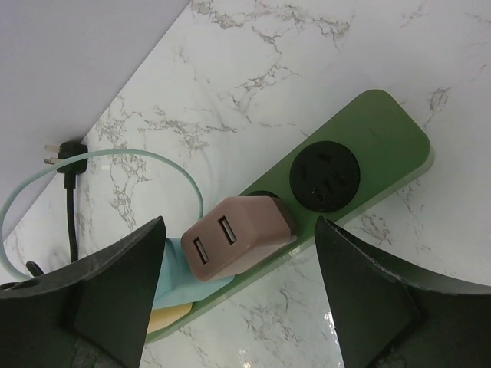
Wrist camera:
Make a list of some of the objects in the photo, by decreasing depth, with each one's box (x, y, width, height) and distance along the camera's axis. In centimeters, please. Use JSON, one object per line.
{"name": "black power plug", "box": [44, 141, 44, 48], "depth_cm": 33.4}
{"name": "black power plug", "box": [289, 141, 71, 71], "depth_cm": 14.7}
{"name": "light blue plug", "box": [152, 238, 82, 72], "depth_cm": 14.5}
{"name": "green power strip", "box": [147, 90, 286, 253], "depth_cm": 13.7}

